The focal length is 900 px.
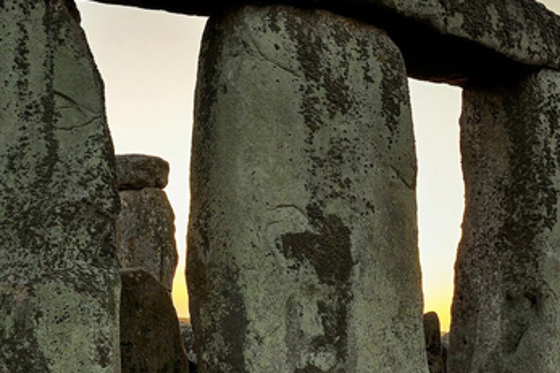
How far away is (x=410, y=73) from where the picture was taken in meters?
8.29

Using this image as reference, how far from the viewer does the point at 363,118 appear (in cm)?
672

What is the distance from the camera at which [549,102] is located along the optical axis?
830 cm

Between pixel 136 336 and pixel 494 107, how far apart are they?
395cm

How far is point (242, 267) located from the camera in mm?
6026

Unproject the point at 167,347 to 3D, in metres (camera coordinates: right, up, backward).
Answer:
(-1.10, -1.57, -8.69)

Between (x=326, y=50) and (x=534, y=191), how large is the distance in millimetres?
2655

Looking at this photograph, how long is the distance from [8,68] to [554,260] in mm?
5055

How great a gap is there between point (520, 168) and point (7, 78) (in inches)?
191

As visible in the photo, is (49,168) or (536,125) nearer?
(49,168)

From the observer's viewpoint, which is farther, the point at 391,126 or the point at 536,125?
the point at 536,125

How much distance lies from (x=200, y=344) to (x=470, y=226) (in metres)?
3.46

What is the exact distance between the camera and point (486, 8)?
303 inches

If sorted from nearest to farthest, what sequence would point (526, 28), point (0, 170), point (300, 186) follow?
point (0, 170)
point (300, 186)
point (526, 28)

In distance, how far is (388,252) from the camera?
22.0 ft

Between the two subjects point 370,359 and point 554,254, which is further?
point 554,254

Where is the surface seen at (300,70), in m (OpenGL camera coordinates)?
(0.14, 0.83, -6.47)

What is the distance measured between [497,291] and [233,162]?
3.31 metres

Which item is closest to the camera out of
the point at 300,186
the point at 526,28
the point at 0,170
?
the point at 0,170

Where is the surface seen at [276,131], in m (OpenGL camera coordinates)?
(-0.03, 0.38, -6.28)

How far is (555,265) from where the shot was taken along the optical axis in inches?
319

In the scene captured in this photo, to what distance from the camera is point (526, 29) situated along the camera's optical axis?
8.05m

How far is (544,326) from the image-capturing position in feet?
26.4
